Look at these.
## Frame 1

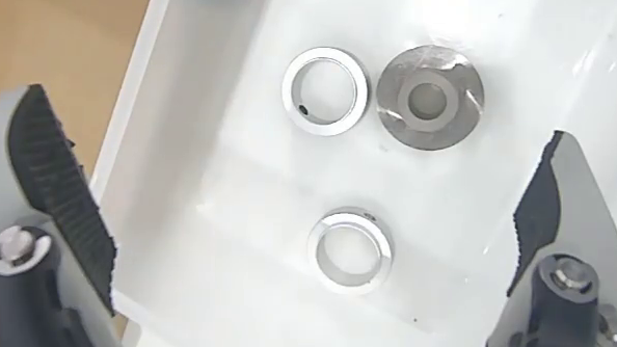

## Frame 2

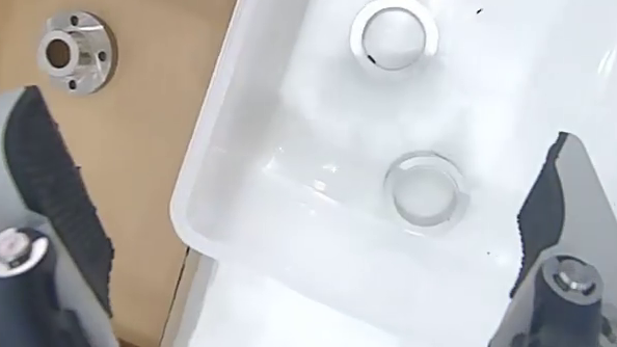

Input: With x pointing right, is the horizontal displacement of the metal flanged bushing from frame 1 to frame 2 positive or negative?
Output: Negative
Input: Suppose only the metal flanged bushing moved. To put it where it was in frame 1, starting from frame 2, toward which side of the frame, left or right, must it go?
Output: Right
